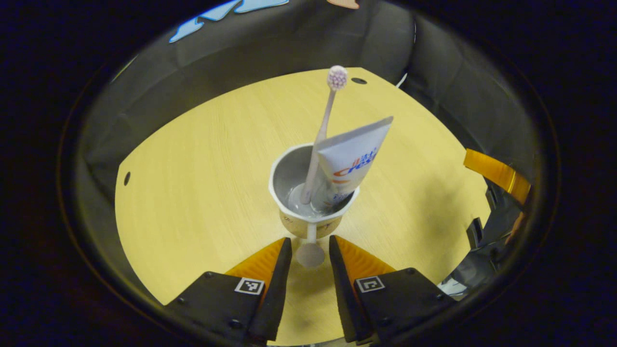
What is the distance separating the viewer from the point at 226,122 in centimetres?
34.4

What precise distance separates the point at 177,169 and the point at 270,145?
0.842ft

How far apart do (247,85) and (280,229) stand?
536mm

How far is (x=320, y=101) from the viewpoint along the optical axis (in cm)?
37.5

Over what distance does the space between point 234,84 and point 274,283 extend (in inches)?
23.57

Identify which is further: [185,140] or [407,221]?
[185,140]

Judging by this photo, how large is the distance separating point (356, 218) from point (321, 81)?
19.36 inches

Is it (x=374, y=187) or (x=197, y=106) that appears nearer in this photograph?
(x=374, y=187)

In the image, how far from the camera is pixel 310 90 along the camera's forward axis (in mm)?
405

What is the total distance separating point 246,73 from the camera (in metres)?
0.380

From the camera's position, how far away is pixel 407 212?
22.9 cm

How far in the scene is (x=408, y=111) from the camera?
0.364 meters

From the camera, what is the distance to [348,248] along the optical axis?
11.4cm

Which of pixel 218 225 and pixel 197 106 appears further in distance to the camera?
pixel 197 106

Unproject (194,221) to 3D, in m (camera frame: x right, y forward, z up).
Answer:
(-0.219, 0.222, -0.103)

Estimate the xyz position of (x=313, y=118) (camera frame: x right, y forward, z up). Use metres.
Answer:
(0.012, 0.342, 0.154)

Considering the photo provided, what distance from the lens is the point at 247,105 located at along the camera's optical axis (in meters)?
0.375
